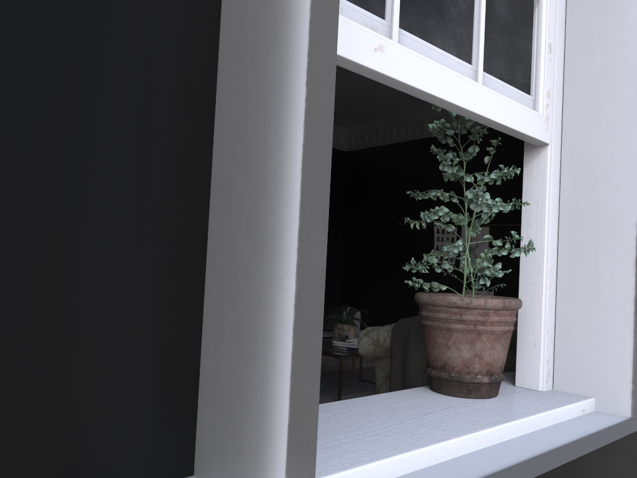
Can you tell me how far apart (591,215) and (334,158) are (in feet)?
26.4

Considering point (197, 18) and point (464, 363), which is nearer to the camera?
point (197, 18)

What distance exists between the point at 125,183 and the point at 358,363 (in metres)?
7.31

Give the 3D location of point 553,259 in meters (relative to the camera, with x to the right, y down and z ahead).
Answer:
(0.89, 0.03, 2.10)

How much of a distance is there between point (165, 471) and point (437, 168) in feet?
26.4

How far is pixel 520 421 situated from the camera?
63.6 inches

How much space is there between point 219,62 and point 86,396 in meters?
0.67

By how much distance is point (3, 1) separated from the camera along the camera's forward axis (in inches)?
32.9

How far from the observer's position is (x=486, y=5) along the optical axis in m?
1.81

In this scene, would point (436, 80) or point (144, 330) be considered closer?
point (144, 330)

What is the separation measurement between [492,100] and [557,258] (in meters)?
0.71

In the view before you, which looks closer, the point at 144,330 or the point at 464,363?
the point at 144,330

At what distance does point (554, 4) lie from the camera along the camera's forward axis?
2093mm

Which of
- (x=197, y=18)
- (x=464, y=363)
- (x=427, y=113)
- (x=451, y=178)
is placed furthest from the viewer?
(x=427, y=113)

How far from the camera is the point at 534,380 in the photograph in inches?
81.3

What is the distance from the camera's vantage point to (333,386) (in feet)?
20.6

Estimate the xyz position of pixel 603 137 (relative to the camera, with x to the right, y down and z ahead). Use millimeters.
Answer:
(1043, -411, 2022)

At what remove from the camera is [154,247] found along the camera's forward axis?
3.29 ft

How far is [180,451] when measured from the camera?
1043 millimetres

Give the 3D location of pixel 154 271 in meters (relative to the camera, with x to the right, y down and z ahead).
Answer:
(-0.30, 0.04, 1.00)

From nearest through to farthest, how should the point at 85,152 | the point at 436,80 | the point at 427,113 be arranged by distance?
1. the point at 85,152
2. the point at 436,80
3. the point at 427,113

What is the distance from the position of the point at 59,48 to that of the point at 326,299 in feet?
29.5

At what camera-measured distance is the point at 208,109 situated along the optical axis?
42.4 inches
